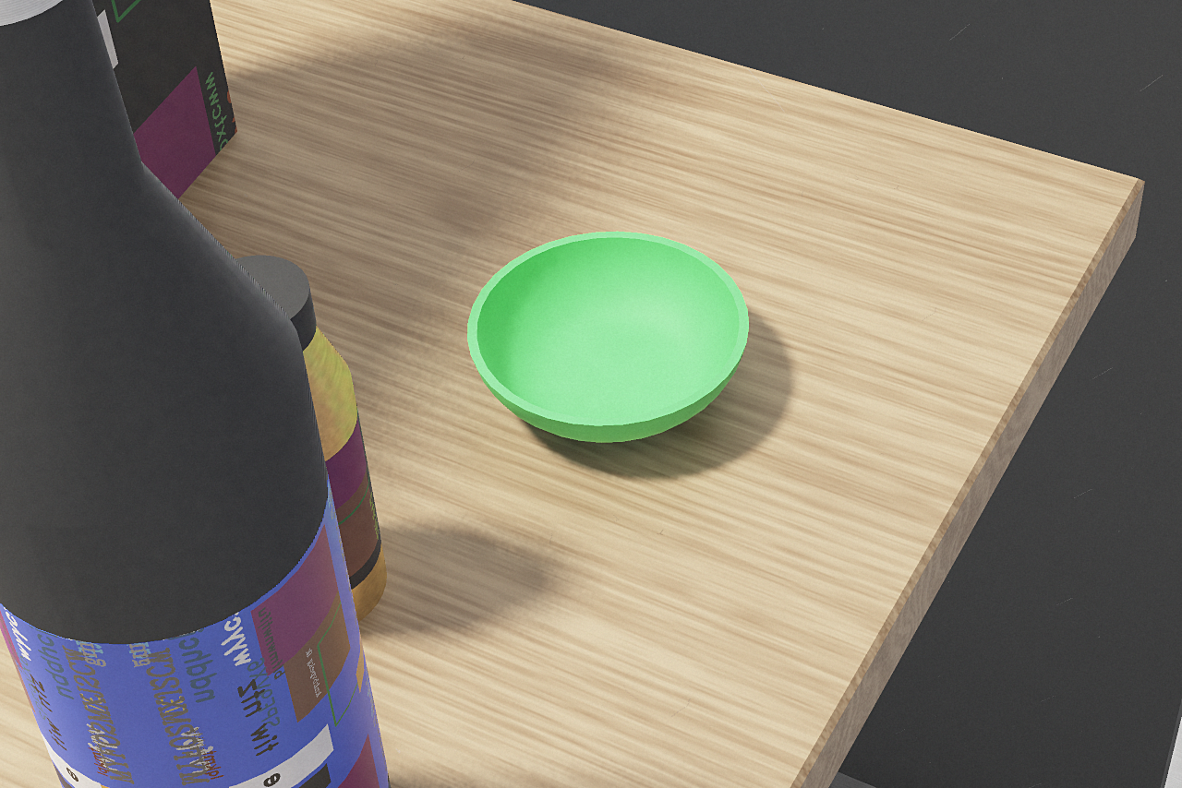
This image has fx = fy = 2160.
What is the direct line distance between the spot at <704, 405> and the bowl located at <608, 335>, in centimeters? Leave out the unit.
5.9
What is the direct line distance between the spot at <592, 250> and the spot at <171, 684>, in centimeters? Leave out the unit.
29.5
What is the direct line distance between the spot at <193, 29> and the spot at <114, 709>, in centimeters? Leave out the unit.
35.5
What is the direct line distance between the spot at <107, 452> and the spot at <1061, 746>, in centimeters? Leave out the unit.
120.3
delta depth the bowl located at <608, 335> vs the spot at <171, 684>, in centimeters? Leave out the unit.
25.7
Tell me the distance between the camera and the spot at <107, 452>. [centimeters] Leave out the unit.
40.3
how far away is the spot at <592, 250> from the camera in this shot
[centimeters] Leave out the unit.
70.4
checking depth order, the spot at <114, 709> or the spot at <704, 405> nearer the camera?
spot at <114, 709>
